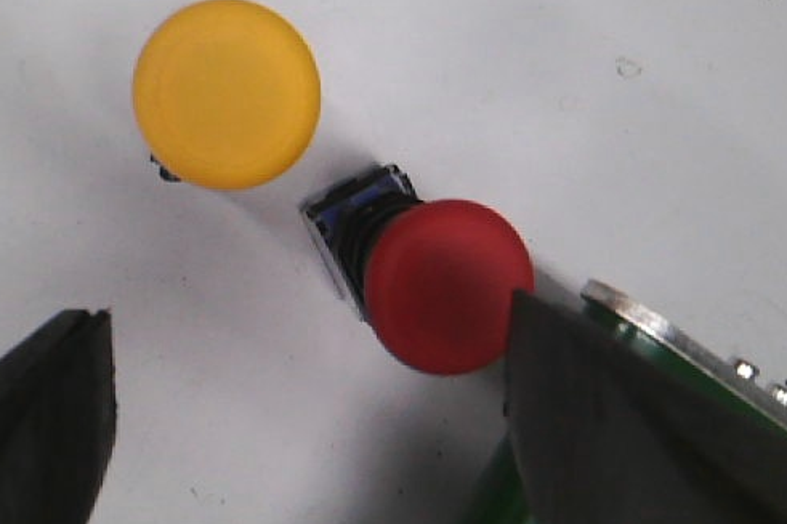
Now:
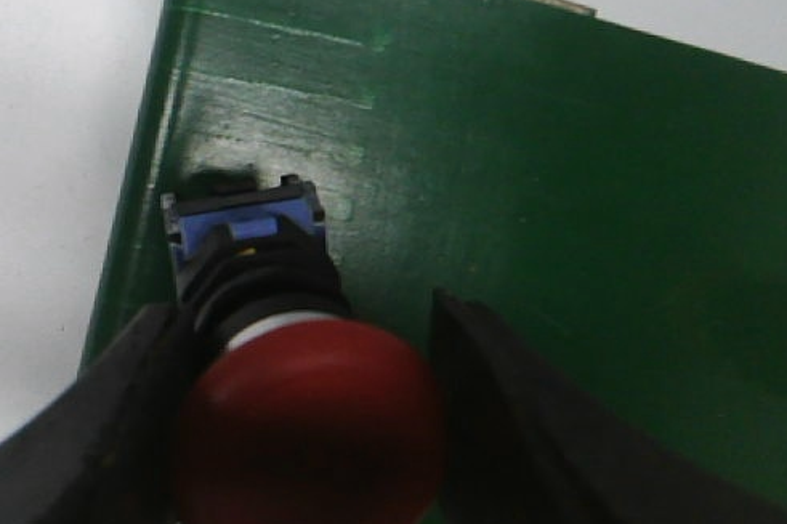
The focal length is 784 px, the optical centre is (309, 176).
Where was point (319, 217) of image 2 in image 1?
out of view
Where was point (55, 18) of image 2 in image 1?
hidden
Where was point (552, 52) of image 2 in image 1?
out of view
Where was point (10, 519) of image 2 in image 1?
on the gripper
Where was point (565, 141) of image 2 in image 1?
out of view
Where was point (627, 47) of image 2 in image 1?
out of view
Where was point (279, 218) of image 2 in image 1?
out of view
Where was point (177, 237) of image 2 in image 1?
out of view
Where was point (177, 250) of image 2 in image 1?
out of view
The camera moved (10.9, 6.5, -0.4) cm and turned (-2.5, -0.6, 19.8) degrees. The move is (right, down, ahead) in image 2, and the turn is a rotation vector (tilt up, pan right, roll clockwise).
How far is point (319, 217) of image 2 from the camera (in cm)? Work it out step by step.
Same point in image 1: out of view, so can't triangulate
Estimated depth ≈ 15.9 cm
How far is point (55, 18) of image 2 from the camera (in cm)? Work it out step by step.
Same point in image 1: hidden, so can't triangulate
Estimated depth ≈ 25.0 cm
